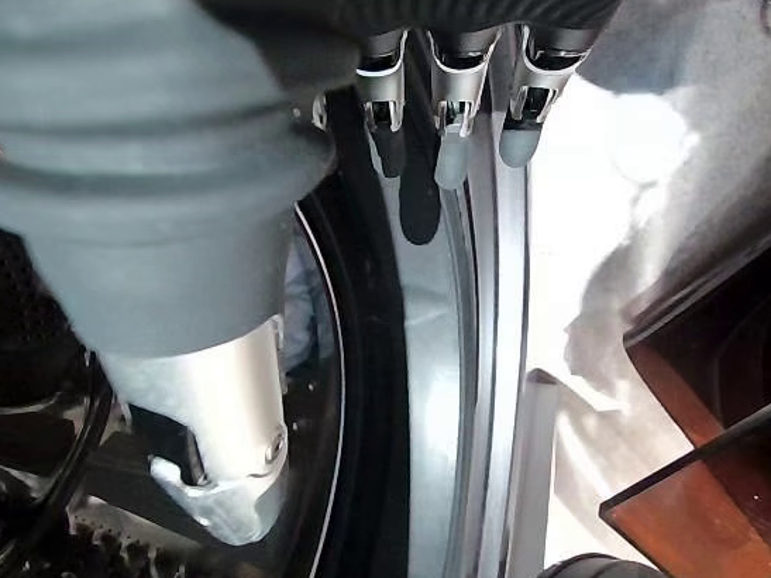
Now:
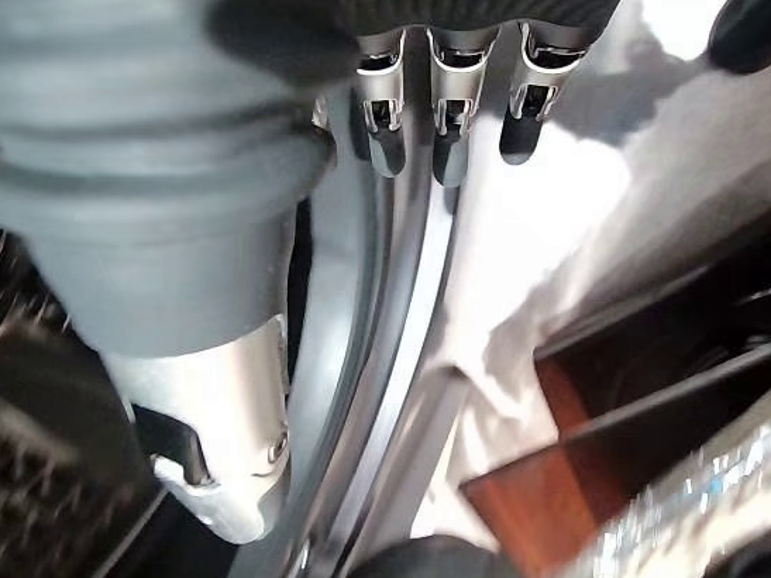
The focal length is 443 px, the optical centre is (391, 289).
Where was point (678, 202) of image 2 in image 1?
[750, 146]
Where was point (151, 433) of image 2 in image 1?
on the gripper
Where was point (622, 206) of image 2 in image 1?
[687, 165]
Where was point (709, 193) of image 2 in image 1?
out of view
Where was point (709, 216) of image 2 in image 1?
out of view
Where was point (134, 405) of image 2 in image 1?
on the gripper
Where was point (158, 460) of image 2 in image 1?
on the gripper
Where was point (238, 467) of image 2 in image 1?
on the gripper
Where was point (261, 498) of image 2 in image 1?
on the gripper
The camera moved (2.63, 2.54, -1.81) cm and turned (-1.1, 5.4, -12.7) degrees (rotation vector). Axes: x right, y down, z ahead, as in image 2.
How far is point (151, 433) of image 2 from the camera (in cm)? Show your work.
In image 1: it moves with the camera, so can't triangulate
Estimated depth: about 7.4 cm
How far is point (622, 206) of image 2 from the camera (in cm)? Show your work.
In image 1: (687, 165)
Lens distortion: small
With the camera's turn undone = (687, 165) rotated by (1.1, -5.4, 12.7) degrees = (651, 223)
Parallax in x = 651 - 622 = 29 px
Pixels from centre = 651 - 391 = 260 px
Depth = (focal length * move right - pixels from centre * move ahead) / parallax = (443 * 2.63 - 260 * (-1.81)) / 29 = (1165.09 - (-470.6)) / 29 = 1635.69 / 29 = 56.4 cm
